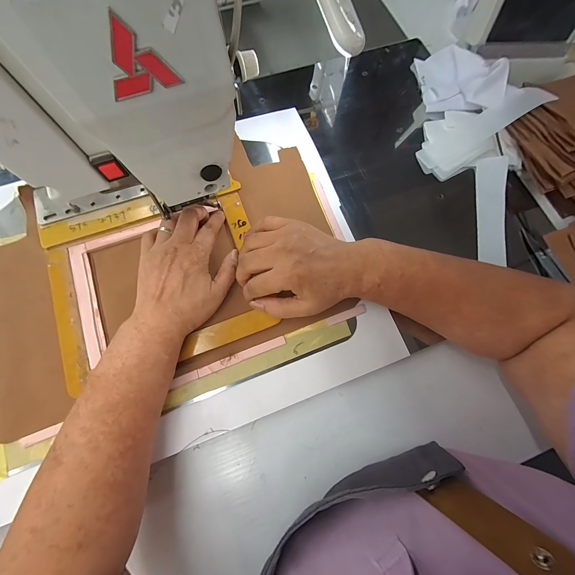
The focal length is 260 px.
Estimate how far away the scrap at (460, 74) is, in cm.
38.4
